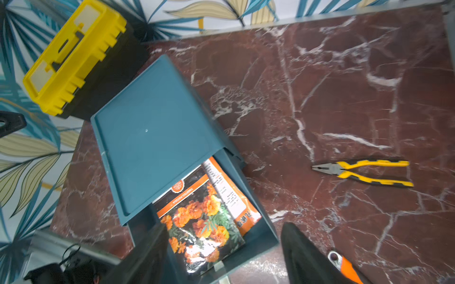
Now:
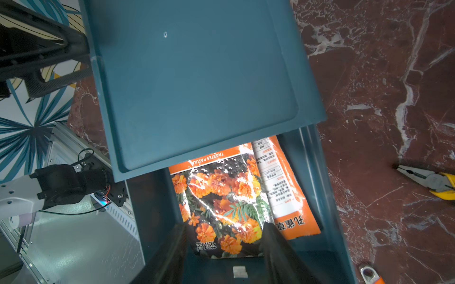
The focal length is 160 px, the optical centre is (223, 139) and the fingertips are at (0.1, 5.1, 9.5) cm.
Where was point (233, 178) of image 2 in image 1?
[201, 202]
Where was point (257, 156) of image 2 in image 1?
[212, 182]
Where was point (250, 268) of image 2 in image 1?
[226, 261]
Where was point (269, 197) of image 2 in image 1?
[226, 206]
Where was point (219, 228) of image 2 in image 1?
[200, 245]
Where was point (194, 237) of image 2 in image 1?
[185, 262]
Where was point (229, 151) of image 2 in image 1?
[195, 185]
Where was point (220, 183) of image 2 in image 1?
[194, 209]
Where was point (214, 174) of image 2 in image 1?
[189, 204]
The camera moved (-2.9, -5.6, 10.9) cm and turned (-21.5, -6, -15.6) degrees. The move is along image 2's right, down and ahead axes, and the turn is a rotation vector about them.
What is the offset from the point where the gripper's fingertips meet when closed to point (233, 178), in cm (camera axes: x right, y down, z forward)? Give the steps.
Same point in image 1: (201, 202)
Lens distortion: small
With the camera's turn undone = (201, 202) rotated by (21.5, 6, 15.6) degrees = (212, 134)
Parallax in y = 134 - 178 = -44 px
Pixels from centre = 134 - 139 = -5 px
Depth = (focal length * move down - pixels from centre * move ahead) / parallax = (160 * (-5.6) - (-5) * 10.9) / (-44) = (-896 - (-54.5)) / (-44) = -841.5 / (-44) = 19.1 cm
Right of the camera ≈ 1.1 cm
Down from the camera ≈ 4.3 cm
Offset = (right, down, depth) - fingertips = (1.1, 4.3, 19.1) - (0.1, 5.1, 9.5) = (1.0, -0.8, 9.6) cm
Would the fingertips close on that exact spot? no
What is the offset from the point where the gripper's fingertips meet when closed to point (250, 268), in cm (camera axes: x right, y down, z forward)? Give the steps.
Same point in image 1: (226, 261)
Lens distortion: small
With the camera's turn undone = (226, 261) rotated by (21.5, 6, 15.6) degrees = (221, 184)
Parallax in y = 184 - 268 = -84 px
Pixels from centre = 184 - 139 = 45 px
Depth = (focal length * move down - pixels from centre * move ahead) / parallax = (160 * (-5.6) - 45 * 10.9) / (-84) = (-896 - 490.5) / (-84) = -1386.5 / (-84) = 16.5 cm
Right of the camera ≈ 2.8 cm
Down from the camera ≈ 12.4 cm
Offset = (right, down, depth) - fingertips = (2.8, 12.4, 16.5) - (0.1, 5.1, 9.5) = (2.7, 7.3, 7.0) cm
Would the fingertips close on that exact spot? no
